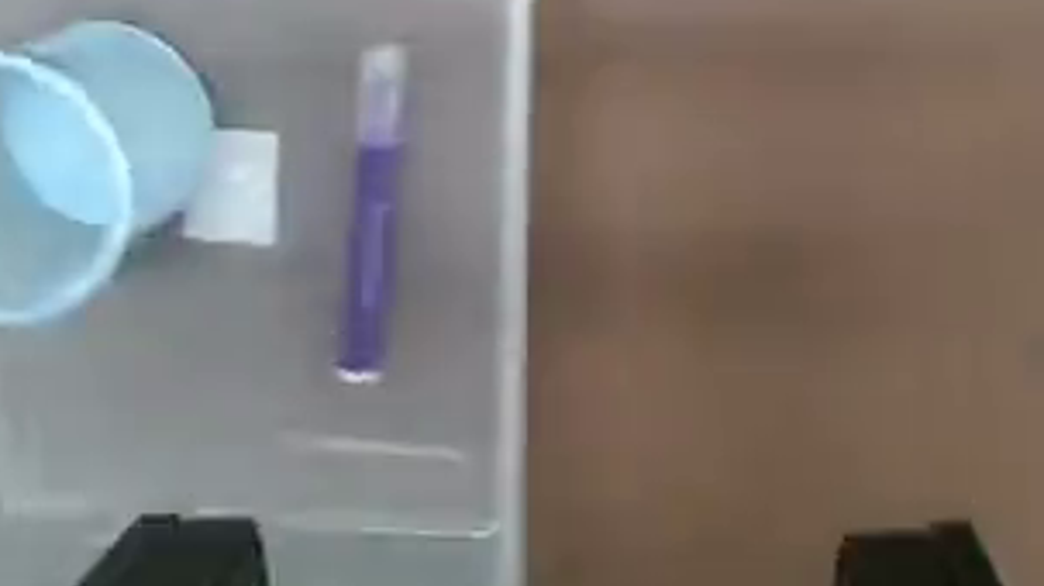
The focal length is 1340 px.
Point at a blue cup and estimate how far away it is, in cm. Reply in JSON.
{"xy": [12, 174], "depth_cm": 51.9}
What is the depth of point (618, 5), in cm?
50.8
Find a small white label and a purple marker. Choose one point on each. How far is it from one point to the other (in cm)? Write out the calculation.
Small white label: pixel (236, 201), depth ≈ 52.2 cm
Purple marker: pixel (380, 122), depth ≈ 51.6 cm
Offset in the image plane ≈ 6.6 cm
Depth offset = 52.2 - 51.6 = 0.6 cm
Distance = √(offset in the image plane² + depth offset²) = √(6.6² + 0.6²) = 6.6 cm
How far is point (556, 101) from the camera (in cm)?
51.6
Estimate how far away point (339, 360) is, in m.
0.536
